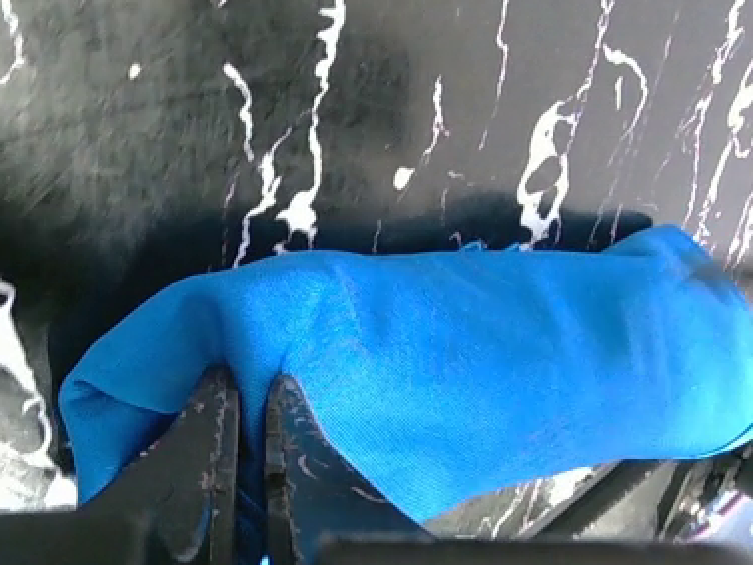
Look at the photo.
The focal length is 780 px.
I need to center on the blue napkin @ column 468, row 370. Shift left or right?
[a] left [b] right
b

How far does the arm still need to advance before the fingertips are even with the blue napkin @ column 468, row 370?
[a] 0.6 inches [b] 1.2 inches [c] 2.4 inches
a

